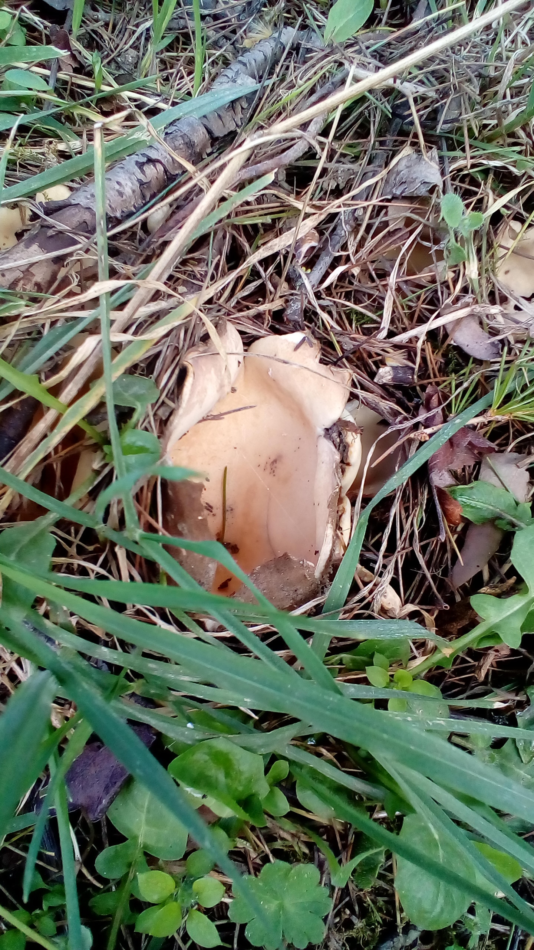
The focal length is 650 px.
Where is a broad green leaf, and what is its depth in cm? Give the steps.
Pixel: (424, 884)
Edge pixels: (418, 815), (438, 929)
Span in pixels = √((438 − 418)² + (929 − 815)²) = 116 px
True span ≈ 2.8 cm
Distance from the camera = focal length × true span ÷ span in pixels = 650 × 2.8 ÷ 116 = 15.7 cm
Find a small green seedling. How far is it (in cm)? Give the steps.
Pixel: (461, 232)
Edge pixels: (453, 194), (473, 277)
Span in pixels = √((473 − 453)² + (277 − 194)²) = 85 px
True span ≈ 2.6 cm
Distance from the camera = focal length × true span ÷ span in pixels = 650 × 2.6 ÷ 85 = 19.9 cm
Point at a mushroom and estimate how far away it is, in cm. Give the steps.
Pixel: (261, 462)
Edge pixels: (259, 339), (273, 601)
Span in pixels = √((273 − 259)² + (601 − 339)²) = 262 px
True span ≈ 7.2 cm
Distance from the camera = focal length × true span ÷ span in pixels = 650 × 7.2 ÷ 262 = 17.9 cm
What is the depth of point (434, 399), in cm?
19.9
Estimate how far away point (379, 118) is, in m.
0.206
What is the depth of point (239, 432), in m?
0.182
